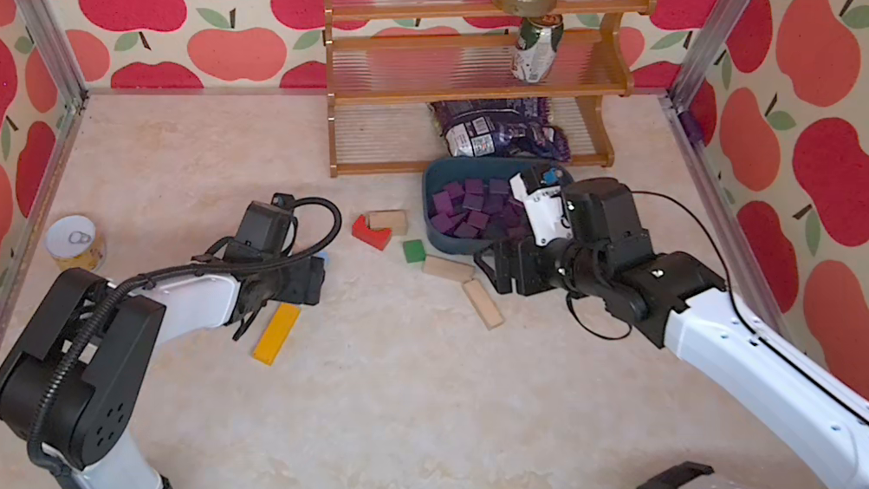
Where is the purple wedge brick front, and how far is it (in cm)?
(443, 205), 104.0 cm
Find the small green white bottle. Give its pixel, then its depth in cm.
(534, 57), 98.4 cm
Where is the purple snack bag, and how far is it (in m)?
(474, 127), 1.083 m
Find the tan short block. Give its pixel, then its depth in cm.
(398, 220), 102.8 cm
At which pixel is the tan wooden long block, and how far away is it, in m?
(483, 303), 0.948 m
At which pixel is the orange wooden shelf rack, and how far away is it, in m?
(424, 63), 1.218 m
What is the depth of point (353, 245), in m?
1.019
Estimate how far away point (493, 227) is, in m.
1.023
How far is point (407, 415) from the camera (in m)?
0.851
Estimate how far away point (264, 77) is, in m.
1.254
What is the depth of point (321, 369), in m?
0.894
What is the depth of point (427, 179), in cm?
102.8
